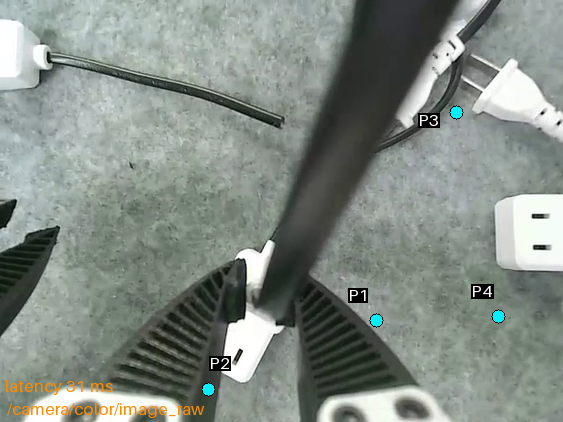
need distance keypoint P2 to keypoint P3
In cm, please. That's roughly 15.3 centimeters.
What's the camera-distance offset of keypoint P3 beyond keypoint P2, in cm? Just about 8.9 centimeters.
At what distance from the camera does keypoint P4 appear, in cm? 16.6 centimeters from the camera.
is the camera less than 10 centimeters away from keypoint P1 Nope.
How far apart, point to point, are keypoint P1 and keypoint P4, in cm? Estimated: 5.0 centimeters.
